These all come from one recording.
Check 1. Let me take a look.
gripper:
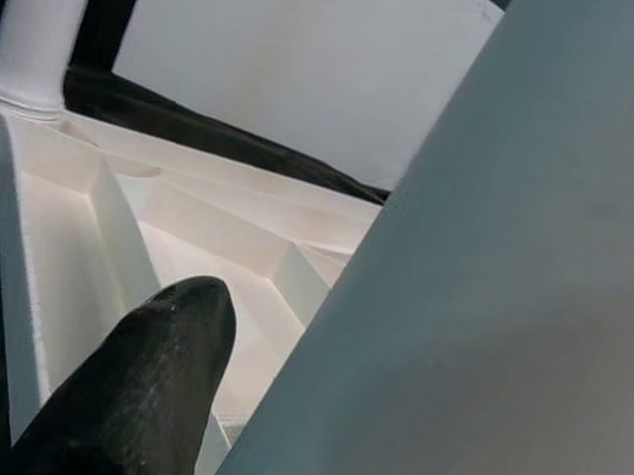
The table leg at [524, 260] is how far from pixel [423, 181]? 0.7 in
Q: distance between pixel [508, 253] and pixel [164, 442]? 2.0 in
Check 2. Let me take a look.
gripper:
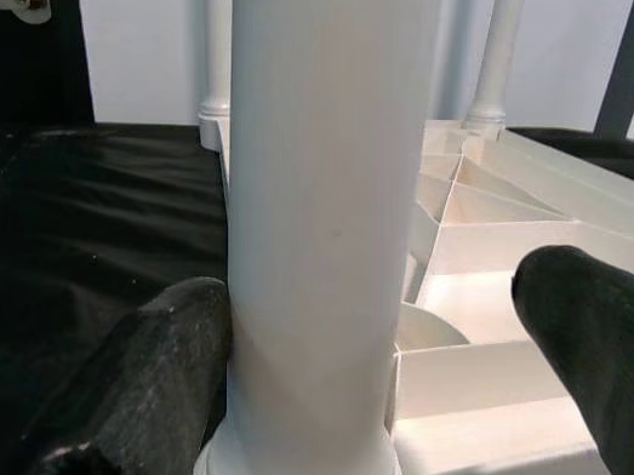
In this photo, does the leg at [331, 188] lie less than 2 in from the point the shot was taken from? No
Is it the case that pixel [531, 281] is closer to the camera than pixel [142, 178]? Yes
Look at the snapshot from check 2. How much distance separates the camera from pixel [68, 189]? 17.5 in
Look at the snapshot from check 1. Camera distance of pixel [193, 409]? 3.0 in
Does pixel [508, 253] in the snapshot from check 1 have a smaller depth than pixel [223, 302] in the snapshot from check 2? Yes
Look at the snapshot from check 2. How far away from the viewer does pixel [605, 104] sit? 31.9 in
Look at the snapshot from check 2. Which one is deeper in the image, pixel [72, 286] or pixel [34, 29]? Pixel [34, 29]
